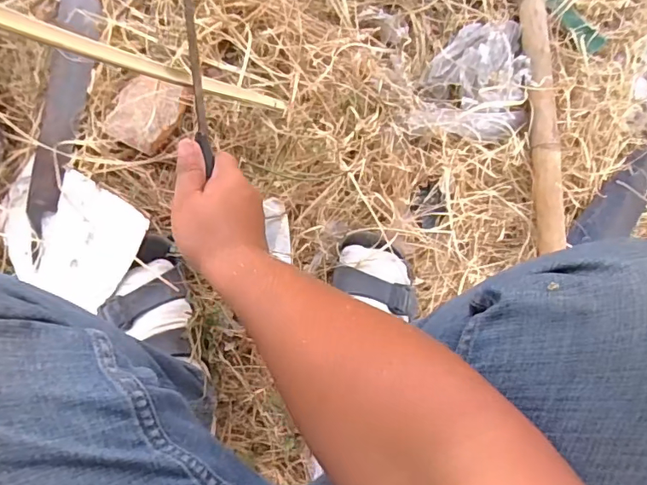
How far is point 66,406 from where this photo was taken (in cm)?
24.7

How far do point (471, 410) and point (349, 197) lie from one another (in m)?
0.409

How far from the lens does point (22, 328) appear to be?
0.250 metres

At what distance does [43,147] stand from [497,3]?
0.609m

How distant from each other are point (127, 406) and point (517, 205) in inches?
20.72

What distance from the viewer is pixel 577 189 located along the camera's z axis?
0.639 metres

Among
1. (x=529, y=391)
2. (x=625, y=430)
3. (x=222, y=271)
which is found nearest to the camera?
(x=625, y=430)

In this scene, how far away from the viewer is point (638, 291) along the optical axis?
0.844 feet

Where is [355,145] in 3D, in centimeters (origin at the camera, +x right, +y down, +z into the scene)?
(4.1, -12.4, 62.9)

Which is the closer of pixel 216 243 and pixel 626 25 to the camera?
pixel 216 243

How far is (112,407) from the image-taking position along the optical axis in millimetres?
265

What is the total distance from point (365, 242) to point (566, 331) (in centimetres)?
39.5

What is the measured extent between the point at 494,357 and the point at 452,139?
0.401 metres

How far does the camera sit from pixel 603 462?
0.818ft

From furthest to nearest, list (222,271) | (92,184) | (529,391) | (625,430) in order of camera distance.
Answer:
(92,184) → (222,271) → (529,391) → (625,430)

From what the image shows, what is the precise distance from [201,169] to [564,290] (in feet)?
0.981

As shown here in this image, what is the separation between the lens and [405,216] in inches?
25.07

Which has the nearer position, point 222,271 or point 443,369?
point 443,369

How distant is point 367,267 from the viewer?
24.09 inches

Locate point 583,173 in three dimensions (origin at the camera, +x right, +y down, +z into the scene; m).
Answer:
(0.341, -0.090, 0.632)

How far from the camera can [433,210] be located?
63.5 centimetres

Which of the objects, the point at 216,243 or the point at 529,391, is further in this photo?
the point at 216,243

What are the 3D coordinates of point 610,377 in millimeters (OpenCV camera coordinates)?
(150, 70, 252)
